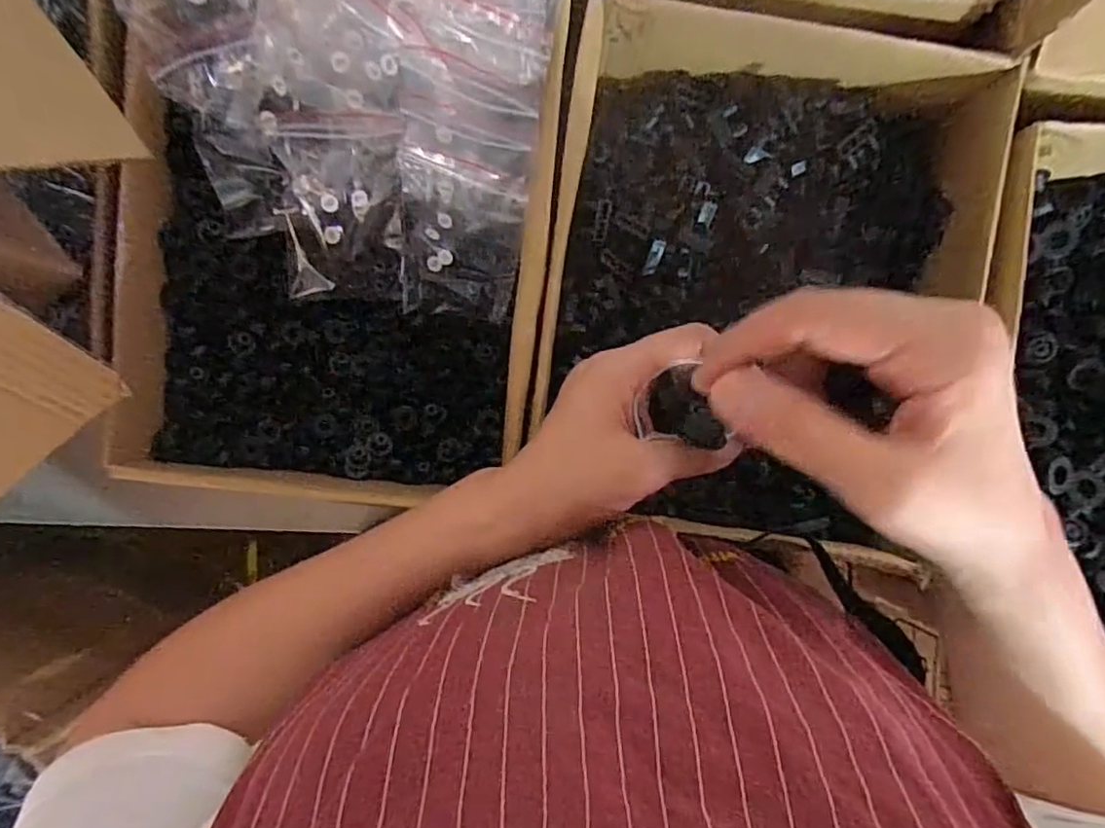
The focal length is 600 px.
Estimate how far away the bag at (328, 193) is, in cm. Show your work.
Edge pixels: (336, 112), (336, 292)
Physical size ≈ 11.5 cm
Size in the image = 292 − 112 = 180 px
Distance = focal length × physical size ÷ size in the image = 600 × 11.5 ÷ 180 = 38.3 cm
